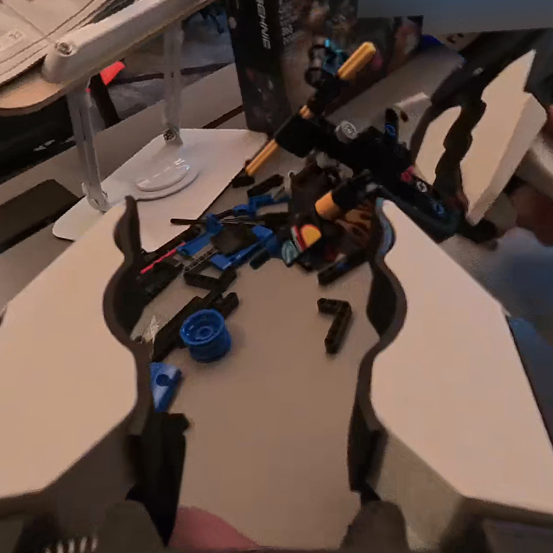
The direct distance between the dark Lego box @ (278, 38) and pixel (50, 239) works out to 31 cm.
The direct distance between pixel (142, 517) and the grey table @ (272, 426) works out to 23 cm.
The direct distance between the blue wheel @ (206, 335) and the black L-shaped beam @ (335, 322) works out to 9 cm.
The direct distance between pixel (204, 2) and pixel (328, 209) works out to 41 cm.
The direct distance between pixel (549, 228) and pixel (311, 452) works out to 18 cm.
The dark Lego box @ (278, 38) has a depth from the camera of 46 cm.
